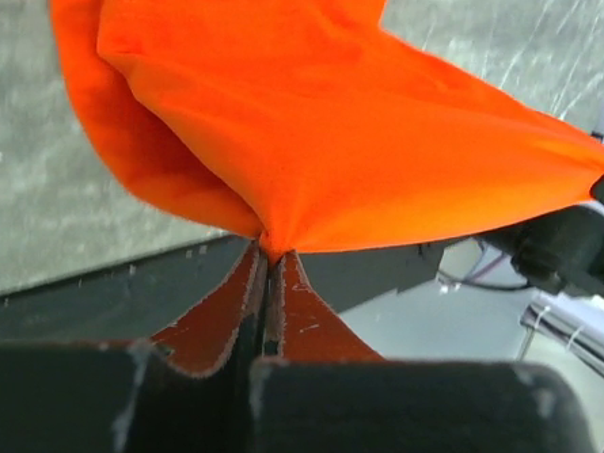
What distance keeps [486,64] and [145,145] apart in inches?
14.63

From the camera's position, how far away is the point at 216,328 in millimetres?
87

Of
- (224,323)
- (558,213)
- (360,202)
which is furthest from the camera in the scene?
(558,213)

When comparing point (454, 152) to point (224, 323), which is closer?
point (224, 323)

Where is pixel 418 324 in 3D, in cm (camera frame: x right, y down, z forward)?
(13.9, 11.6, 64.2)

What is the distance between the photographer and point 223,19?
0.268 metres

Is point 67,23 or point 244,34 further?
point 244,34

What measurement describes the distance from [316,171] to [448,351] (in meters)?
0.624

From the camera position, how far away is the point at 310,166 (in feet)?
0.590

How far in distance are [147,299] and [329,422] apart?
1.132 ft

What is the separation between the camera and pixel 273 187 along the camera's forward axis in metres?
0.162

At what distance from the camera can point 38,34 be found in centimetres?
24.5

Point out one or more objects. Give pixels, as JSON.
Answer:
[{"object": "orange cloth", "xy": [311, 133]}]

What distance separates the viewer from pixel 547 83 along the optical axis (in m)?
0.585

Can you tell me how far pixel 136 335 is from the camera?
1.199 ft

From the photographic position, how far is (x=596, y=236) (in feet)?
1.609

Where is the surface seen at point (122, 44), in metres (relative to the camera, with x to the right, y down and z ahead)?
(-0.084, -0.085, 0.241)

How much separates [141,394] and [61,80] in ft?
0.866
